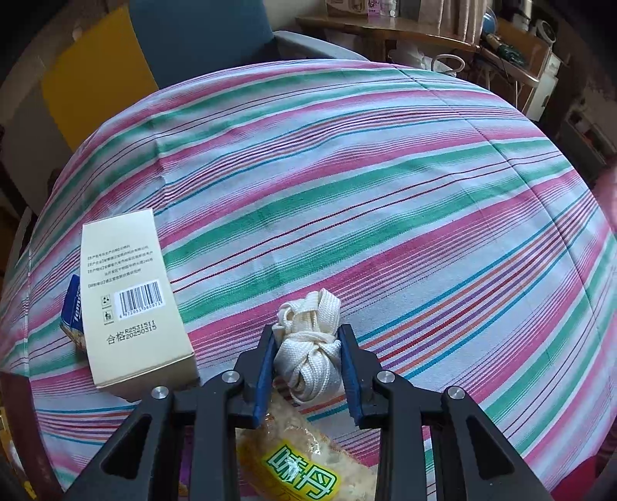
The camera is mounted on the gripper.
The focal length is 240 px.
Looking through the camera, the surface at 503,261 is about thirteen centimetres away.
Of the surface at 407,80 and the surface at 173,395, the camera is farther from the surface at 407,80.
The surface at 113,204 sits nineteen centimetres from the camera.
